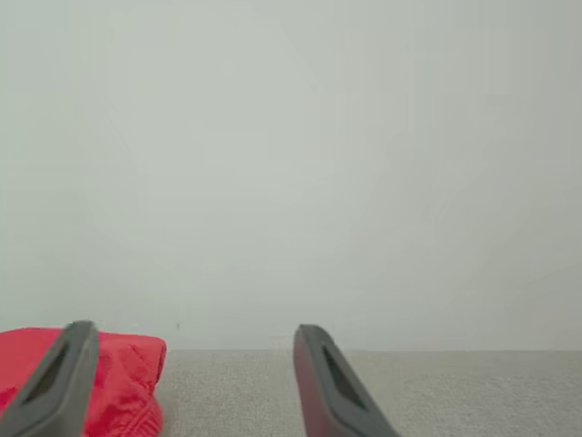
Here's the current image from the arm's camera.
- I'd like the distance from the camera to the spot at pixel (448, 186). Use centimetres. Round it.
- Maybe 69 centimetres.
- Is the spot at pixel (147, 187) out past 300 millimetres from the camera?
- yep
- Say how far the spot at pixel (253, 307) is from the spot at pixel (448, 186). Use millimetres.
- About 294 millimetres apart.
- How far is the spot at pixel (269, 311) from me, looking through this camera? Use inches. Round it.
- About 28 inches from the camera.
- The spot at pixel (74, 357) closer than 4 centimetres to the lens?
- nope
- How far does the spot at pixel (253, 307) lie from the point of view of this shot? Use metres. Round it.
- The depth is 0.70 metres.
